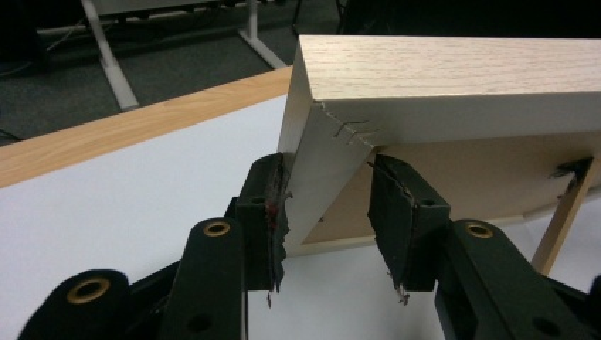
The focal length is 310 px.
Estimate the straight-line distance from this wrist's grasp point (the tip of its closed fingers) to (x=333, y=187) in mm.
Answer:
22

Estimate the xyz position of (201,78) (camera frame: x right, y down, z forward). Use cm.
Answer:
(-48.8, -45.4, 151.8)

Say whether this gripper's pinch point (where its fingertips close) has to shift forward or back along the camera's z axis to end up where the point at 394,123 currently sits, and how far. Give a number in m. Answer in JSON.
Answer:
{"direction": "back", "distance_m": 0.021}

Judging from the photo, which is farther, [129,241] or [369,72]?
[129,241]

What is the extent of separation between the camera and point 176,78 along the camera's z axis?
149.3 centimetres

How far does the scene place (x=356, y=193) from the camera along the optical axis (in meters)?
0.175

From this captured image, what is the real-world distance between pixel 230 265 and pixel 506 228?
30.6cm

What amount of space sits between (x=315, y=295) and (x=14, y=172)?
1.011ft

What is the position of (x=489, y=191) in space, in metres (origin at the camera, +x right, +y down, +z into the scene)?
(0.132, 0.015, 0.213)

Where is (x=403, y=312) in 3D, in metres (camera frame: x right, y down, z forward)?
(0.076, 0.105, 0.226)

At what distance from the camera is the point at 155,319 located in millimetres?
61

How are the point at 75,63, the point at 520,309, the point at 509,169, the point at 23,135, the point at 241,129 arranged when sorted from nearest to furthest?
1. the point at 520,309
2. the point at 509,169
3. the point at 241,129
4. the point at 23,135
5. the point at 75,63

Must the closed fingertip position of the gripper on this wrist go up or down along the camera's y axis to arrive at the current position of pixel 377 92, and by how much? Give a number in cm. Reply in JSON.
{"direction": "up", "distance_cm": 2.8}

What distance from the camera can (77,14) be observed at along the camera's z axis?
1556 mm

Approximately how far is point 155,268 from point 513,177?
0.843 feet

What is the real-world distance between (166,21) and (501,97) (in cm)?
215.5

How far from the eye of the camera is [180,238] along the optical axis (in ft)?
0.810

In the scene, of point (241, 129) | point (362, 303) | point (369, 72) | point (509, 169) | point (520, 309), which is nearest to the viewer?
point (520, 309)

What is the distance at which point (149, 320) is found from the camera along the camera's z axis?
0.060 m

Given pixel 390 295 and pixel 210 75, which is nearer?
pixel 390 295

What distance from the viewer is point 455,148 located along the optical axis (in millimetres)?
131

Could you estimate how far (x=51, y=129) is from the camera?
118.2cm

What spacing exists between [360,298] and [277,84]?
0.318 meters

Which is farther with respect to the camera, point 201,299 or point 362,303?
point 362,303

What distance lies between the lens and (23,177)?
0.955ft

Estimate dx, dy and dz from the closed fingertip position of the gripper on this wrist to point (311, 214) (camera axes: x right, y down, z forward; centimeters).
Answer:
(-0.4, 1.7, 5.8)

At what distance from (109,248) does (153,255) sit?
0.034 metres
